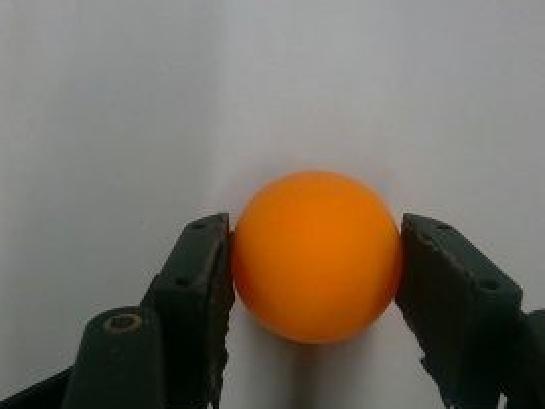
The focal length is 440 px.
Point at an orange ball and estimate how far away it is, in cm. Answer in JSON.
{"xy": [317, 248], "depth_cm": 7.8}
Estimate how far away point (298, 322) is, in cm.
8.1
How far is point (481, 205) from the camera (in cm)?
12.7
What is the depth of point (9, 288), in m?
0.13
